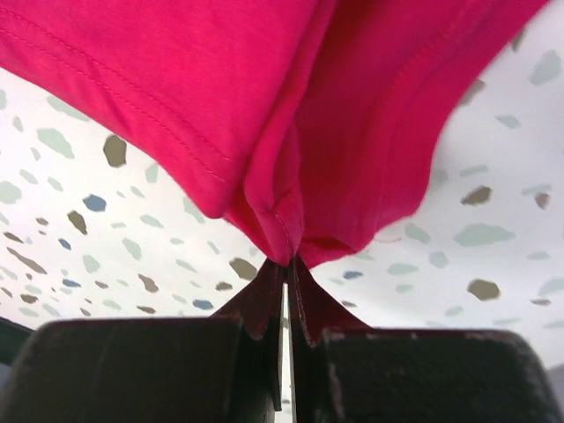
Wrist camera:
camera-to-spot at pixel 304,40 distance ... 0.11 metres
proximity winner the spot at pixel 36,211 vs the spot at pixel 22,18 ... the spot at pixel 22,18
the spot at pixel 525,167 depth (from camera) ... 0.14 metres
